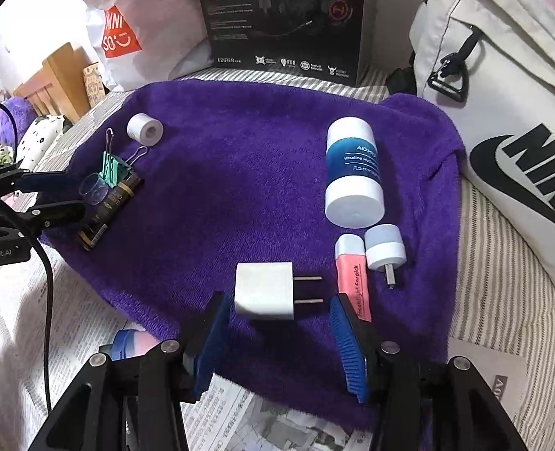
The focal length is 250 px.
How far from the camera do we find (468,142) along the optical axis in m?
0.147

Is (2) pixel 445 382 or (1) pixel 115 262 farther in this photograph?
(1) pixel 115 262

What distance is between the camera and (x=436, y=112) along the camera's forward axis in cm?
15.6

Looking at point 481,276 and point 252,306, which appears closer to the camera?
point 252,306

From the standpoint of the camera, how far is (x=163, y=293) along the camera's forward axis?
14.5cm

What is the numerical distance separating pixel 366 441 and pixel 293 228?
14.0 centimetres

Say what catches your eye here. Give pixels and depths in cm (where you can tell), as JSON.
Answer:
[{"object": "fuzzy purple towel", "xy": [255, 169], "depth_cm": 19.1}, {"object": "black cable", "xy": [50, 291]}, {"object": "smooth white boxy charger", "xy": [263, 292], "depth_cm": 11.6}]

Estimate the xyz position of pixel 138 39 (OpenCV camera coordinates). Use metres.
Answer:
(-0.182, -0.245, 0.225)

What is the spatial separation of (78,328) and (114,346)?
0.210 feet

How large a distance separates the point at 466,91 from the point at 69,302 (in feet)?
1.163

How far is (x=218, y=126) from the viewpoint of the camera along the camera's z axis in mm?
226

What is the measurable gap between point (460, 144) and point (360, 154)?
3.33 inches

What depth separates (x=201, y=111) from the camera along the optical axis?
23.4 centimetres

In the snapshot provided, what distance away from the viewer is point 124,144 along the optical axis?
23.1 centimetres

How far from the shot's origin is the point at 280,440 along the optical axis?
3.93 inches

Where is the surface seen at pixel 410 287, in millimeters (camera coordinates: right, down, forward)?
(79, 36, 131)

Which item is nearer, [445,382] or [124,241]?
[445,382]

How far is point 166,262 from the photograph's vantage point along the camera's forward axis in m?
0.157
